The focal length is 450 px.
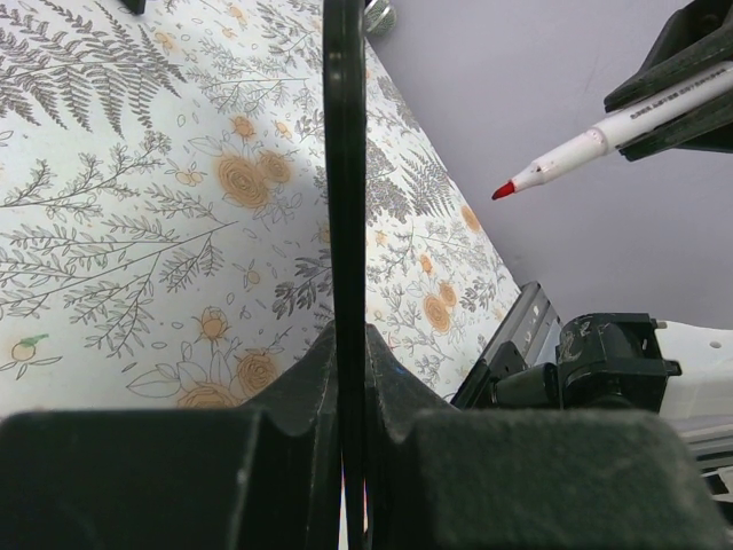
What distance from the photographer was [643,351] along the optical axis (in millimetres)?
344

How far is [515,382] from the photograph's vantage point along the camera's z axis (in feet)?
1.349

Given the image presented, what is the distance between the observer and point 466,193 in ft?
2.209

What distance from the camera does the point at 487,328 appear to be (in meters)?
0.498

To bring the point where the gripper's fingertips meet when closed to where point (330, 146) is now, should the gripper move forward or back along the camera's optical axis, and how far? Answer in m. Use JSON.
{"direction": "back", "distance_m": 0.087}

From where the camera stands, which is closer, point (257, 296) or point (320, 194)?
point (257, 296)

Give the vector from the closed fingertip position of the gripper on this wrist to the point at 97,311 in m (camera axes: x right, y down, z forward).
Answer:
(-0.123, -0.003, 0.064)

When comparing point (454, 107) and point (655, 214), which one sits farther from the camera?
point (454, 107)

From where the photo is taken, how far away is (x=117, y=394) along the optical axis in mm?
203

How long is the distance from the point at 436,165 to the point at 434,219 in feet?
0.381

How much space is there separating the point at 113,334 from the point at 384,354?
0.523ft

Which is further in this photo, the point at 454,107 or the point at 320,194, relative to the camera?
the point at 454,107

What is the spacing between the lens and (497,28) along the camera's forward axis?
58.8 cm

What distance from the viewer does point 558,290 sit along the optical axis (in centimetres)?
66.3

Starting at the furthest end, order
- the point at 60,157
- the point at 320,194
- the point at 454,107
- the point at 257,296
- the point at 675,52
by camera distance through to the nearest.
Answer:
the point at 454,107 → the point at 320,194 → the point at 257,296 → the point at 60,157 → the point at 675,52

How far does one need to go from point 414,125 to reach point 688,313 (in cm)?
44.4

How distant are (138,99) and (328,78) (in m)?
0.278

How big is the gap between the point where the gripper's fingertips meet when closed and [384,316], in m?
0.225

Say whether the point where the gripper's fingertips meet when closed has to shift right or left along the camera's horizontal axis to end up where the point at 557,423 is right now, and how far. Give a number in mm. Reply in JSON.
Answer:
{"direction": "right", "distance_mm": 16}

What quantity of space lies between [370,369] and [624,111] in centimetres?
10.8

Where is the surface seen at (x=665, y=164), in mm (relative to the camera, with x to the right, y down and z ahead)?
(376, -140, 541)

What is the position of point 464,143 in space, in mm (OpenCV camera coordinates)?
(156, -198, 654)

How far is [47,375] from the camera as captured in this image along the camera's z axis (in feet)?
0.614

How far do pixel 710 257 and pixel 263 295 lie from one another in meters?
0.569

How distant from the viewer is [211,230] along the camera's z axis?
0.928 feet

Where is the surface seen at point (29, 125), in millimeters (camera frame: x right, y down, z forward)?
(-169, -79, 228)

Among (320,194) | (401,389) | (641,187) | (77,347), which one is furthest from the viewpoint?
(641,187)
